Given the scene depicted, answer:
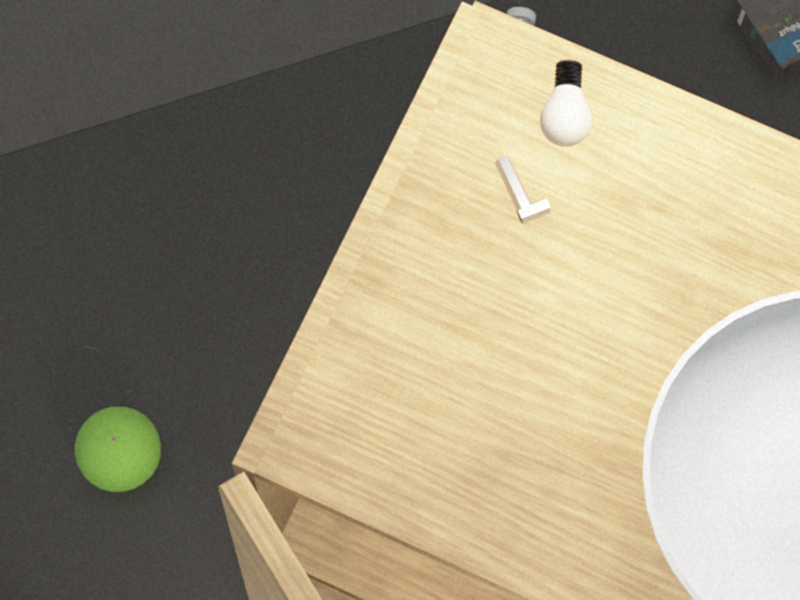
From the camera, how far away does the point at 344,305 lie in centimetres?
114.1

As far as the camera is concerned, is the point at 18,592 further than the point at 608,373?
Yes

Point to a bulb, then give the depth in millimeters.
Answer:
(566, 107), 1146 millimeters

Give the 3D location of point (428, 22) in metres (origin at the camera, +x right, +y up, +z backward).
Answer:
(0.023, 0.221, -1.871)

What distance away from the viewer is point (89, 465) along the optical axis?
1.711 m

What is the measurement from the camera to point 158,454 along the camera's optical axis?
172.8 cm

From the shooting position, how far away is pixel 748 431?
1121mm

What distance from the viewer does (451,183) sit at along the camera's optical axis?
116.1cm

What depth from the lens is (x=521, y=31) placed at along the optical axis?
1.186 meters

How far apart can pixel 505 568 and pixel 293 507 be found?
238mm

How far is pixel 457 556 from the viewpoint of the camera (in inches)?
43.52

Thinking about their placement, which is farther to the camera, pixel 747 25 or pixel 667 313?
pixel 747 25

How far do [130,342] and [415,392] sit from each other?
693 mm

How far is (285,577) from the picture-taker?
1.101 meters

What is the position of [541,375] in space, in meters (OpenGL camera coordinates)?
(0.068, -0.036, -1.132)

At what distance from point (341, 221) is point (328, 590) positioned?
39.3 cm

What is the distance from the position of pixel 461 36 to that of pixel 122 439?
2.029 ft

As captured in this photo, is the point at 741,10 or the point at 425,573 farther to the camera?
the point at 741,10
